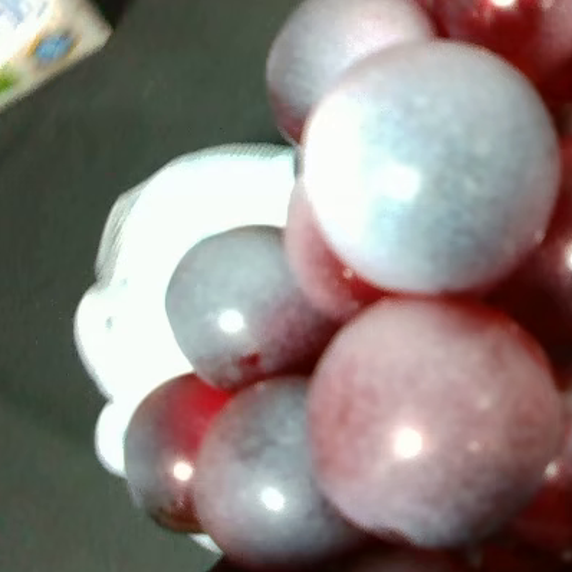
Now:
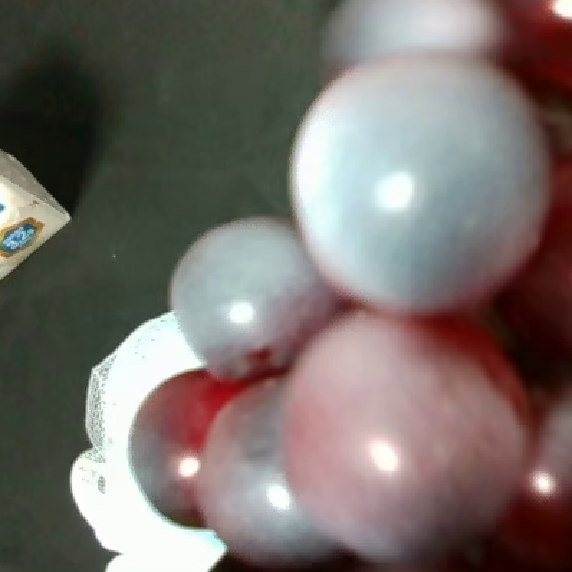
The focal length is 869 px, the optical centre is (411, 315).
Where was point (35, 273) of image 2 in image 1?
[61, 93]
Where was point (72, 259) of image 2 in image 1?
[103, 85]
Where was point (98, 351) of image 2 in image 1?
[118, 188]
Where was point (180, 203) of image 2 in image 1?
[226, 44]
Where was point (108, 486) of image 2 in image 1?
[115, 326]
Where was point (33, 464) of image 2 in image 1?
[34, 294]
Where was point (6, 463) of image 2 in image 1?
[6, 288]
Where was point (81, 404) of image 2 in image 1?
[96, 236]
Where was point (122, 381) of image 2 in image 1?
[148, 218]
